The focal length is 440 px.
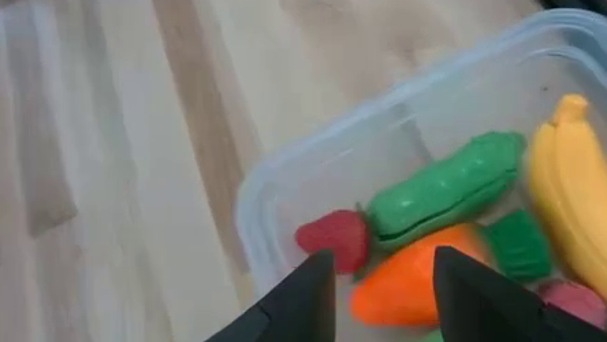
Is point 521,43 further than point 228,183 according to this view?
No

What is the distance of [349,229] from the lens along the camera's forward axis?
0.206m

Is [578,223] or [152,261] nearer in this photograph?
[578,223]

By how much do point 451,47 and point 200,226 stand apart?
0.184 meters

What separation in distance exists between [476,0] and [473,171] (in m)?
0.123

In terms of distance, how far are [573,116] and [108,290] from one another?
0.895 ft

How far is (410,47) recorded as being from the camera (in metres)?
0.267

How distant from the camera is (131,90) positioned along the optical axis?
32.9 cm

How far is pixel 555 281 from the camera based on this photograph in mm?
179

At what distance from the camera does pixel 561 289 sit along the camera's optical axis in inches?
6.89

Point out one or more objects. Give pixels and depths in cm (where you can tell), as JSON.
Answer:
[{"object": "orange carrot", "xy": [403, 286], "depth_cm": 19.0}, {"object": "tupperware", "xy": [313, 173]}, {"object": "red berry", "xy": [331, 235], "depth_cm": 20.6}, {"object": "yellow banana", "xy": [602, 218], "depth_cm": 17.0}]

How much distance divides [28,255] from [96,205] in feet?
0.191

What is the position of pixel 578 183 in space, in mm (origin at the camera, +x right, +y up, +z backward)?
(116, -5, -177)

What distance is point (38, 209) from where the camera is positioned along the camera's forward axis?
1.054ft

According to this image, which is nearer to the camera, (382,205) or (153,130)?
(382,205)

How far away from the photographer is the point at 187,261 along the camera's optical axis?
27.0cm

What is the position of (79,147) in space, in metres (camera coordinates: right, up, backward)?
(-0.156, 0.016, -0.328)

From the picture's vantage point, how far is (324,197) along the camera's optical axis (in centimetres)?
25.4
